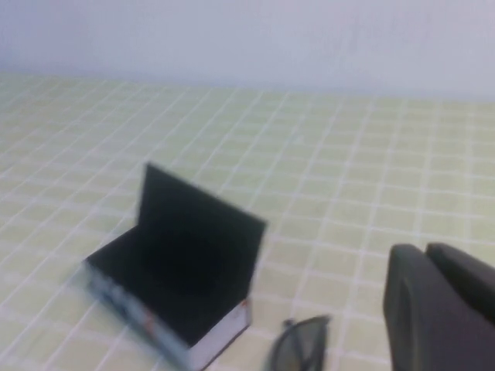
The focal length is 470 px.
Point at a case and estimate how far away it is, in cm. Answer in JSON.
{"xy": [182, 267], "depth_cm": 45.2}
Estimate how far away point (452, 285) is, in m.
0.094
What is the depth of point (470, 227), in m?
0.514
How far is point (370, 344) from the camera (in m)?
0.411
